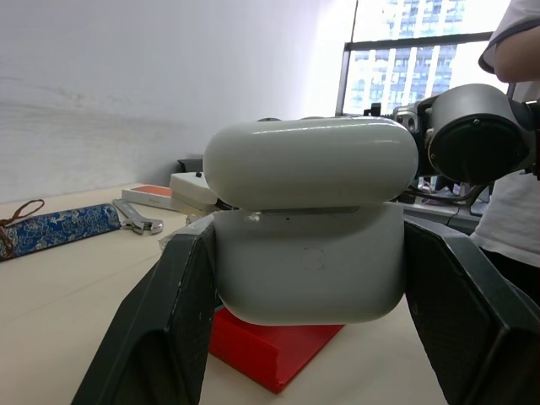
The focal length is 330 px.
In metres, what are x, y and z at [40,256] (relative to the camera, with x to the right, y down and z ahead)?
(-0.315, 0.071, 0.462)

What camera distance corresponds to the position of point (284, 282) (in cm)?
8.6

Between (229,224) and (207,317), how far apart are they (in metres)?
0.024

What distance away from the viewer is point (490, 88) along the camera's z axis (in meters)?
0.262

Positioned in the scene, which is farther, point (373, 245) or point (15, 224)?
point (15, 224)

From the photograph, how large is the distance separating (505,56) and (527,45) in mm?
46

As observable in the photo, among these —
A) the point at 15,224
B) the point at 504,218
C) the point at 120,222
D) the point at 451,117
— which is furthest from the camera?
the point at 504,218

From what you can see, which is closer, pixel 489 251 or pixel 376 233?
pixel 376 233

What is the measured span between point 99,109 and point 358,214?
38.92 inches

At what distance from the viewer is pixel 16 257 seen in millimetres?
452

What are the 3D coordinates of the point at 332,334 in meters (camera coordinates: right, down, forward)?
(0.067, 0.134, 0.344)

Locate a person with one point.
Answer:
(516, 178)

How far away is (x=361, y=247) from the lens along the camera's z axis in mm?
85

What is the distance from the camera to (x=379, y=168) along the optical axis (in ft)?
0.245

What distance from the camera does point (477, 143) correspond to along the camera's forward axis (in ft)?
0.820

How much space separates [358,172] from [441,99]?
250 millimetres

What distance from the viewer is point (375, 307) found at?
8.4 centimetres

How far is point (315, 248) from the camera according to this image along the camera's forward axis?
0.086 m

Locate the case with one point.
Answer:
(310, 226)
